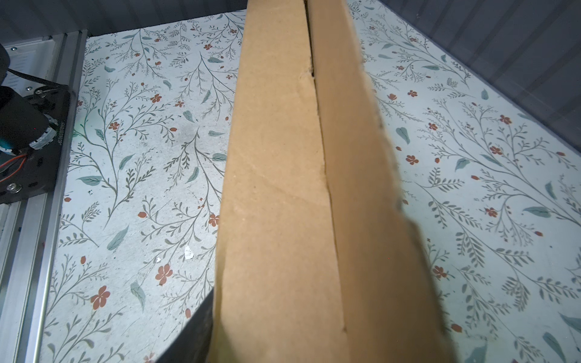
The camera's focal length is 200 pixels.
end effector tip to the box at pixel (x=276, y=157) distance ... 6cm
